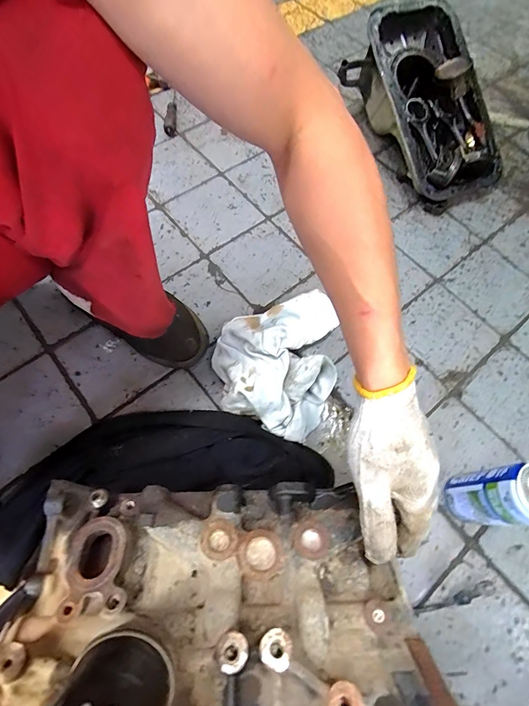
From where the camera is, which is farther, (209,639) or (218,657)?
(209,639)

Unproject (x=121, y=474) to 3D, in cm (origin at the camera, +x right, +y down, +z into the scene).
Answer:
(-18.8, 16.0, 47.5)

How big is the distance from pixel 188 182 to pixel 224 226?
14.3 centimetres

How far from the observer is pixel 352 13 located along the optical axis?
1045 millimetres

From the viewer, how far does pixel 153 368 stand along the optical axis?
0.579 metres

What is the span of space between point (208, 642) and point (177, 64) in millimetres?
396

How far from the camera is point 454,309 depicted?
652 mm

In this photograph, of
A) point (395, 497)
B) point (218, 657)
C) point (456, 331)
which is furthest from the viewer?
point (456, 331)

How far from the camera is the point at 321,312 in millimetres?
620

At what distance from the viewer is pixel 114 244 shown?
32.0 cm

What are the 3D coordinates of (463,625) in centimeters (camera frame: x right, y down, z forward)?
(25.1, 34.3, 45.5)

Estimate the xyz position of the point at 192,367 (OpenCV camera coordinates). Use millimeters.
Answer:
(-117, 24, 584)

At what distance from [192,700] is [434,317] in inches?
24.06

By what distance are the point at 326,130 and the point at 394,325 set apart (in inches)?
6.37

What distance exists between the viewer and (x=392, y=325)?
30.6 cm

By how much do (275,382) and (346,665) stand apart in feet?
0.996

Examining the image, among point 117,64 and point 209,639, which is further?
point 209,639

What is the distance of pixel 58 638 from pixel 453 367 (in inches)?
23.98

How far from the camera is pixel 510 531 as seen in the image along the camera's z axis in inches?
19.74

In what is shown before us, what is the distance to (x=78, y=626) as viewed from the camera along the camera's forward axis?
0.289 m

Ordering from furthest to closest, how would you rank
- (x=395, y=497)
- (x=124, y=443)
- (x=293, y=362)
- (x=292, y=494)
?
(x=293, y=362)
(x=124, y=443)
(x=292, y=494)
(x=395, y=497)

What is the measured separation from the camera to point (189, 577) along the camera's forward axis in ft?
1.084

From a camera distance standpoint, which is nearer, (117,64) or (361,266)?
(117,64)
